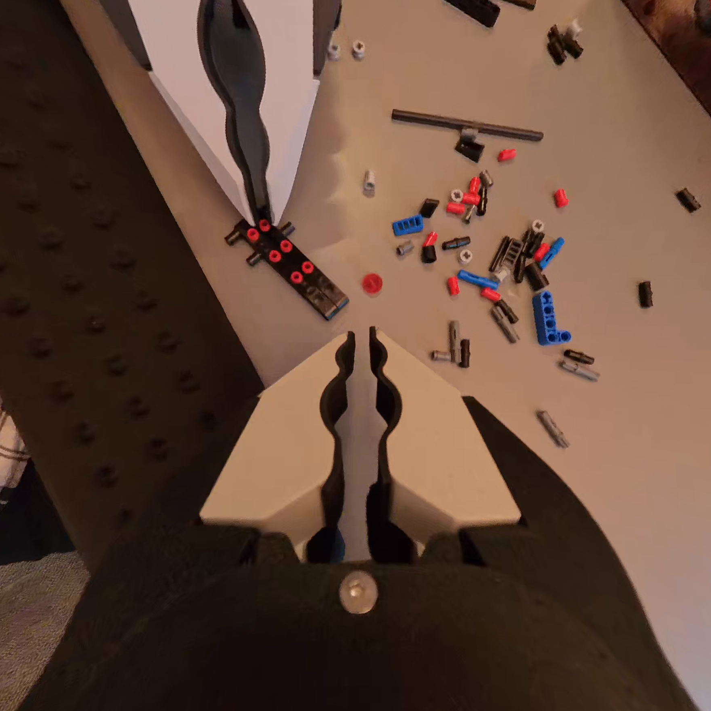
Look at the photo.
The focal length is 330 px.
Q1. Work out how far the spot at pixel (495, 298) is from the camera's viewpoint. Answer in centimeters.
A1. 18.7

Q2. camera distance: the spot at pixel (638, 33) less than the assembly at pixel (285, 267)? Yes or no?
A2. No

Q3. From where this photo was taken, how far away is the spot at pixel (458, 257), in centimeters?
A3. 19.4

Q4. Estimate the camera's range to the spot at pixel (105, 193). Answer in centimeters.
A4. 16.1

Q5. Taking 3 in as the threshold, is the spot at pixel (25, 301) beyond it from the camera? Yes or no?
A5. Yes

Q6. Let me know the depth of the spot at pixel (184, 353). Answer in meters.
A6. 0.154

